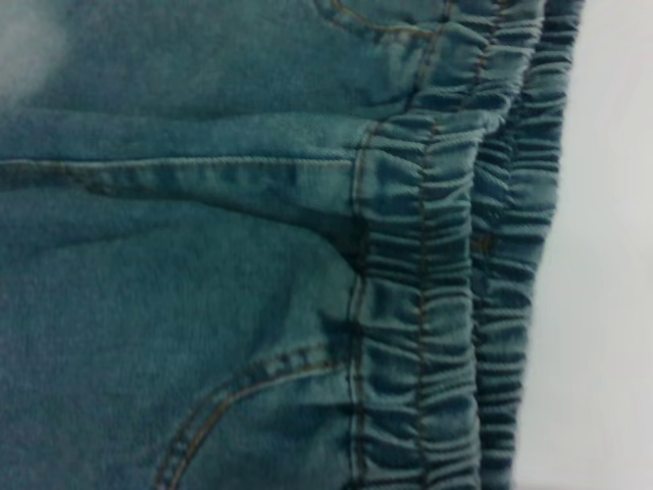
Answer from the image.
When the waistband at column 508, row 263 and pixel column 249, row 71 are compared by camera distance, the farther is pixel column 249, row 71.
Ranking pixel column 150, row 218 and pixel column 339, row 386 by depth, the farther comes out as pixel column 150, row 218.
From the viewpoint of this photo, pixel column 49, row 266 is 10.6 inches away.
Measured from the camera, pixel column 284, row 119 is 9.6 inches away.
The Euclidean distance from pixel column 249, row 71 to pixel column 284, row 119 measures 2.4 inches.
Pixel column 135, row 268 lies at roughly 10.0 inches from the camera.
